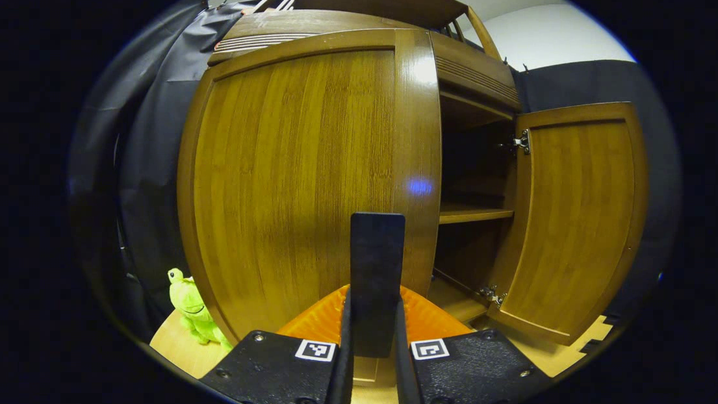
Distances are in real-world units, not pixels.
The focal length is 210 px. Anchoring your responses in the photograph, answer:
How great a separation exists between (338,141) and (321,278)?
10.3cm

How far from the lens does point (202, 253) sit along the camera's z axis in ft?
0.410

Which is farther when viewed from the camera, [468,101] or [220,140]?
[468,101]

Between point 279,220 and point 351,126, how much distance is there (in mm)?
81

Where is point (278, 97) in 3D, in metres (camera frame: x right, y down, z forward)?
(-0.054, -0.077, 0.113)

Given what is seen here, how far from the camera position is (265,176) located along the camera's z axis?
120mm

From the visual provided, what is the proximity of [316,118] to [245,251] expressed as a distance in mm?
111

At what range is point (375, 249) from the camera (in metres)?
0.100

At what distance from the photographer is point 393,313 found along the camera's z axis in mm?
101

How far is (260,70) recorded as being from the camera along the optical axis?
107 millimetres

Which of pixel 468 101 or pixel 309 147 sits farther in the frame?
pixel 468 101

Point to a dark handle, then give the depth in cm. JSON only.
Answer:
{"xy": [377, 269], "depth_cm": 10.1}

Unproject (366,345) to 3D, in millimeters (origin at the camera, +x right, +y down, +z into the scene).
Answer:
(3, 106, 104)

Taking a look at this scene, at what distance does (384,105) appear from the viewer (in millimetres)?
118

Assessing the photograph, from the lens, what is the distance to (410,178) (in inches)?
4.62

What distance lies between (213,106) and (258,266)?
0.135 meters

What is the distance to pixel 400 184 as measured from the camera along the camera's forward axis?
0.119m
